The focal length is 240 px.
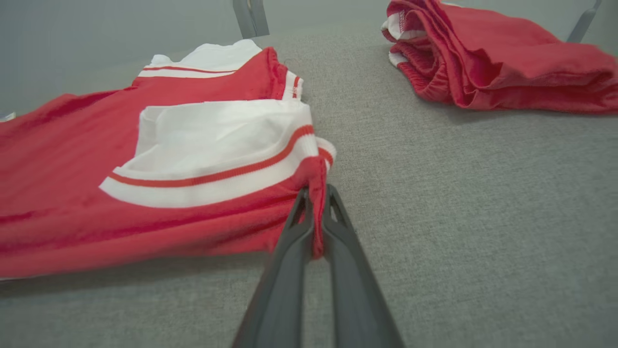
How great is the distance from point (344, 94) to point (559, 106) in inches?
6.67

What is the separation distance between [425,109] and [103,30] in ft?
2.697

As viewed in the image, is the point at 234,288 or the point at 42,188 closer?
the point at 234,288

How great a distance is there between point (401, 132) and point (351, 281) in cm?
14.9

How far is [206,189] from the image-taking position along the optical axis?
136 millimetres

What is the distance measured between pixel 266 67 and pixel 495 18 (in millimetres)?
234

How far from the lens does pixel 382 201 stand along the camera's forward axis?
0.494 feet

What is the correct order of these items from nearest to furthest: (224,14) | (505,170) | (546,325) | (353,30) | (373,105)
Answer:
(546,325), (505,170), (373,105), (353,30), (224,14)

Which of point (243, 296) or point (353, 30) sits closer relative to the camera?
point (243, 296)

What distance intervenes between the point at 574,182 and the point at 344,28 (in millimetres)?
309

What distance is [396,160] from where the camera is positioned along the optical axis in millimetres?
168

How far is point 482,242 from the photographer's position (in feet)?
0.431

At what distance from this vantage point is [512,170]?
0.155 meters

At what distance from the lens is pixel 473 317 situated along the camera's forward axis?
11.4 cm

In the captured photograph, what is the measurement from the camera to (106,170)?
0.176m

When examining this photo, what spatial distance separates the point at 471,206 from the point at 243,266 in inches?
5.56

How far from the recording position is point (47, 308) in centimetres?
13.5

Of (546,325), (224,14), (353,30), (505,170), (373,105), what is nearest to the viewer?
(546,325)

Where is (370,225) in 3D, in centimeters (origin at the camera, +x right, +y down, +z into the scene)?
(3.8, 3.1, 14.2)

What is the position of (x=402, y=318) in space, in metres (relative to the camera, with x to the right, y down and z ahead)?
(0.047, 0.071, 0.116)

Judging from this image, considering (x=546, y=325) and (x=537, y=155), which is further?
(x=537, y=155)

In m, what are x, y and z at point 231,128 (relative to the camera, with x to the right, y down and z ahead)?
(-0.053, -0.031, 0.164)

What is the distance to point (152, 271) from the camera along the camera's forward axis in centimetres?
14.0
